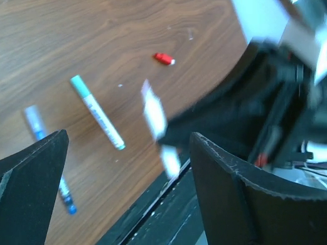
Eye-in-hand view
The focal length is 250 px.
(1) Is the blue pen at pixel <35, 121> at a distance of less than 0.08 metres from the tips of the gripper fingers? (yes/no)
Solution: no
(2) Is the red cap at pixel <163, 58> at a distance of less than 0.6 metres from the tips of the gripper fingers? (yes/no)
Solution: yes
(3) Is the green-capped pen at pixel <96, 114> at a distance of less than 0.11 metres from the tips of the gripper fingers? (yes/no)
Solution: no
